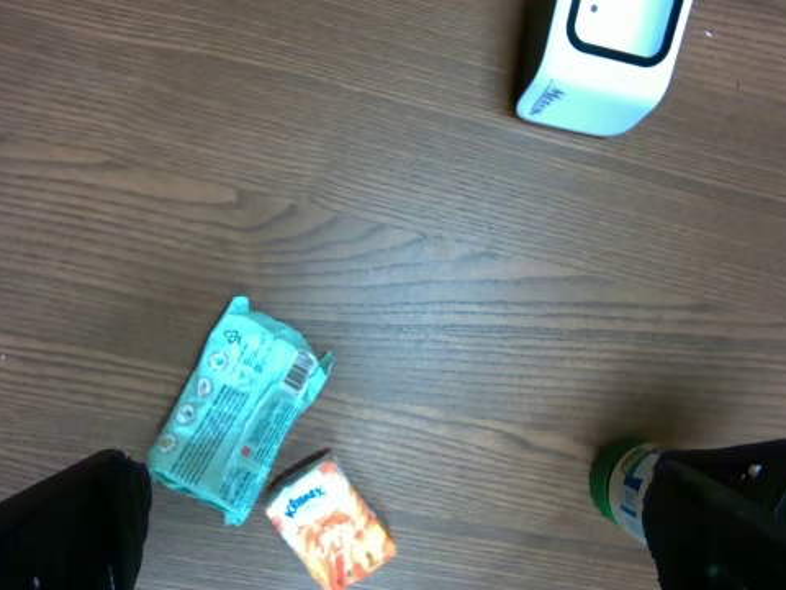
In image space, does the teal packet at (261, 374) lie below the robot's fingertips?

No.

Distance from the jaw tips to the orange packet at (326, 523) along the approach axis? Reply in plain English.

For the fingertips to be even with the orange packet at (326, 523), the arm must advance 0.162 m.

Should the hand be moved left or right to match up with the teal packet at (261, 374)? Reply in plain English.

To reach the teal packet at (261, 374), the hand has to go left.

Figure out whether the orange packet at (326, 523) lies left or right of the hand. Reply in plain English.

Horizontally, the orange packet at (326, 523) is offset from the gripper to the left.

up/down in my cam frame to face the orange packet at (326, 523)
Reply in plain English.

In image space, the end effector points at the orange packet at (326, 523) after moving down.

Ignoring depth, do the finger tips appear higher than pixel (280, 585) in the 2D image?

Yes.

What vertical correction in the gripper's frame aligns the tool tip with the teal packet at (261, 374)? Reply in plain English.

For the arm to point straight at the teal packet at (261, 374), its up/down shift in the gripper's frame is 0.119 m down.

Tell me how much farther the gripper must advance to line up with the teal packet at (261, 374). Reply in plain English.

The along-axis distance from the fingertips to the teal packet at (261, 374) works out to 0.208 m.

